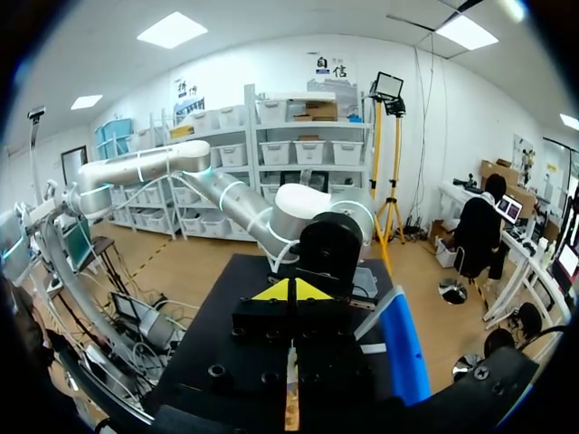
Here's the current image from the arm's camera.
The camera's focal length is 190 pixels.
the spot at (152,225) vs the spot at (412,155) nearer:
The spot at (412,155).
nearer the camera, the spot at (392,277) or the spot at (435,308):
The spot at (435,308).
nearer of the spot at (239,135) and the spot at (311,217):
The spot at (311,217).
the spot at (353,70) depth estimate:
1.7 metres.
the spot at (311,217)–the spot at (239,135) distance:
2.2 metres.
3D distance between the spot at (353,70) and the spot at (152,225):
3.5 metres.
